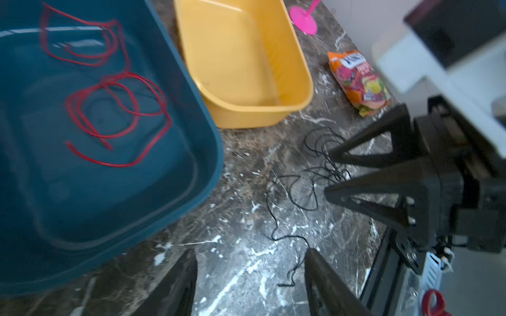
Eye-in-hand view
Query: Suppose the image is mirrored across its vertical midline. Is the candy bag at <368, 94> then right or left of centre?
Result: left
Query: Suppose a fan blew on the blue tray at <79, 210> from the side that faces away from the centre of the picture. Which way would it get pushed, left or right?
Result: right
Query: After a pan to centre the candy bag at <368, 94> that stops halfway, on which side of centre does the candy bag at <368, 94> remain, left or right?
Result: right
